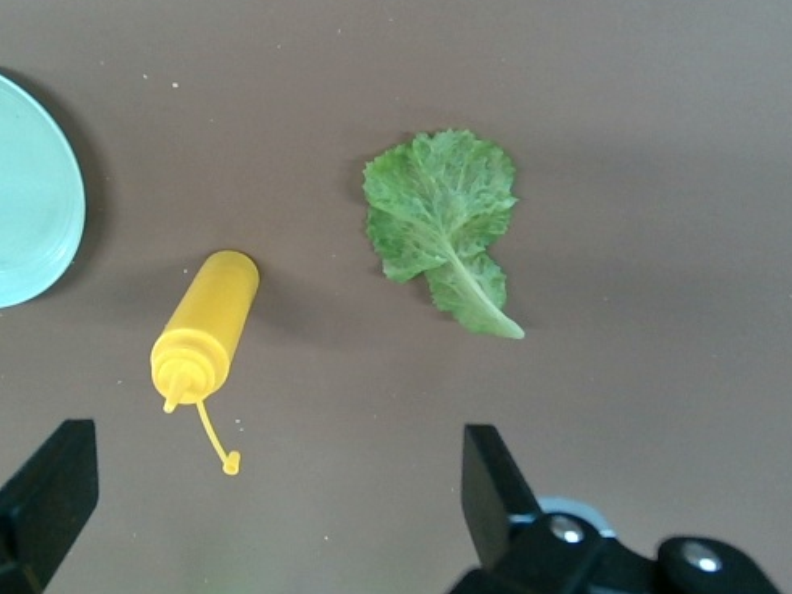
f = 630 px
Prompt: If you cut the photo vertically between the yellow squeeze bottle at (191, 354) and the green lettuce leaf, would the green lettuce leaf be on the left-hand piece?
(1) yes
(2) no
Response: 2

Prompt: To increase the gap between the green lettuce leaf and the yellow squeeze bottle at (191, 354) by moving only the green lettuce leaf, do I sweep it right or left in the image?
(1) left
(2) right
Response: 2

